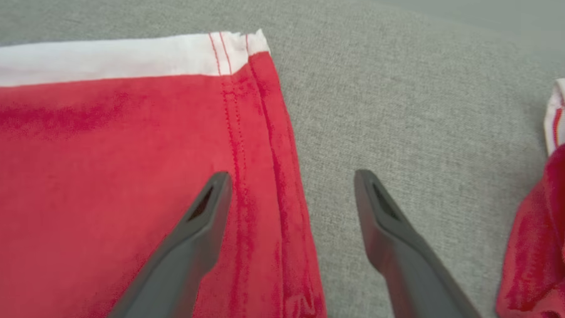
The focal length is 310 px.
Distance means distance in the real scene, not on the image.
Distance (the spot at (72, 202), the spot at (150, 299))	3.2 inches
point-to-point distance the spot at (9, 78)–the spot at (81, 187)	2.6 inches
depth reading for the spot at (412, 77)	7.1 inches
